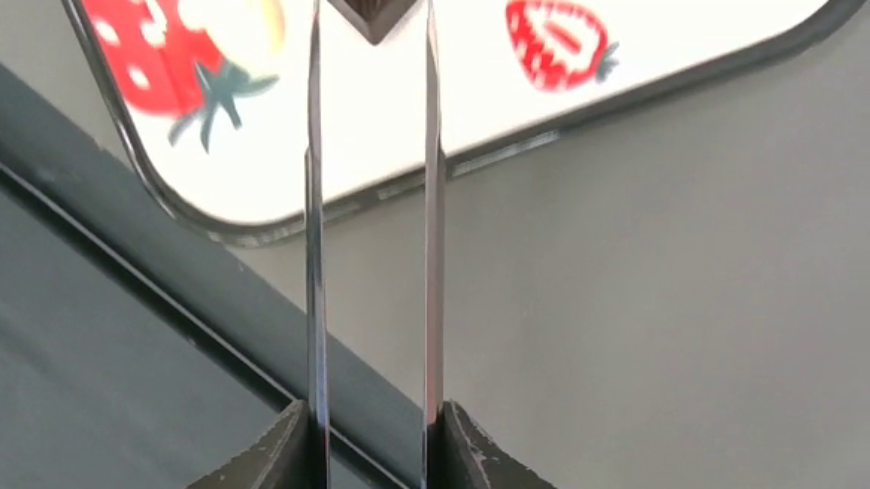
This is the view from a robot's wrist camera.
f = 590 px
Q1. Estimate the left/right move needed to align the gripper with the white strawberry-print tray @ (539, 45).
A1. About 2.2 in right, I think.

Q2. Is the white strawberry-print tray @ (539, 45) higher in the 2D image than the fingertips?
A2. Yes.

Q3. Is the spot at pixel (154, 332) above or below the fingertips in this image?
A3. The spot at pixel (154, 332) appears above the fingertips in the image.

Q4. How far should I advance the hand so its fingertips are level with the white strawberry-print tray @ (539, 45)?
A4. Something like 5.1 in.

